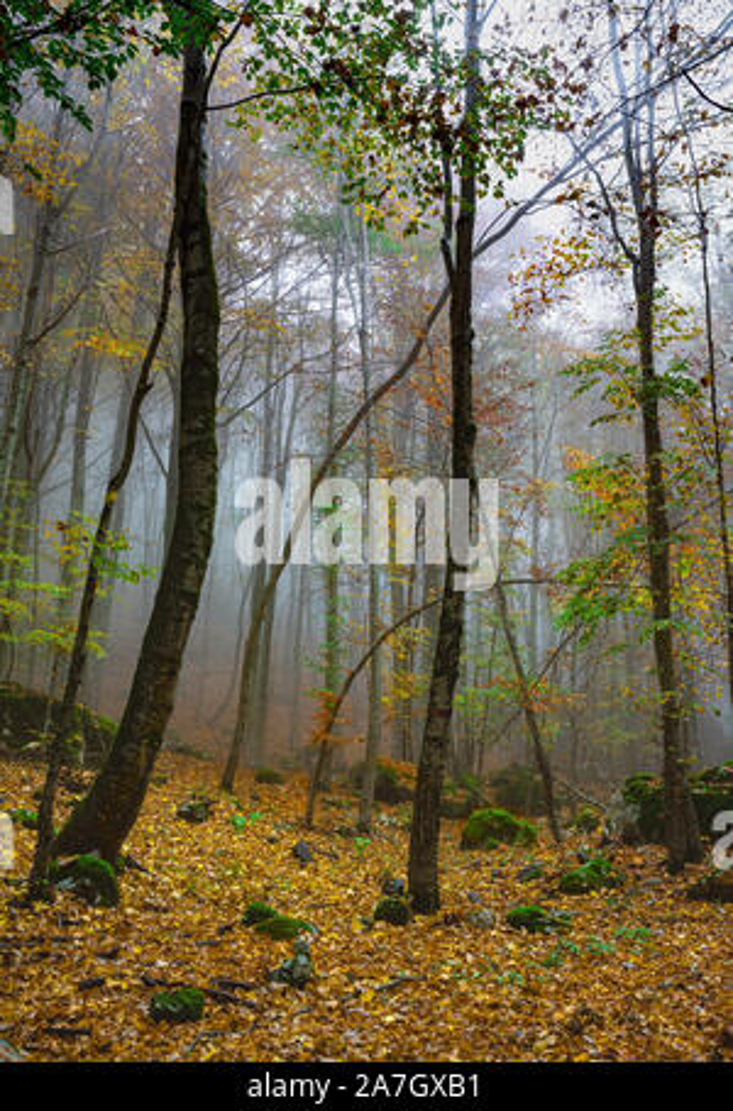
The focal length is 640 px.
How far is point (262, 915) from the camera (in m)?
5.441
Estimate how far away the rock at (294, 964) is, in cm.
439.1
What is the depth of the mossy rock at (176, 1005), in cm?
364.6
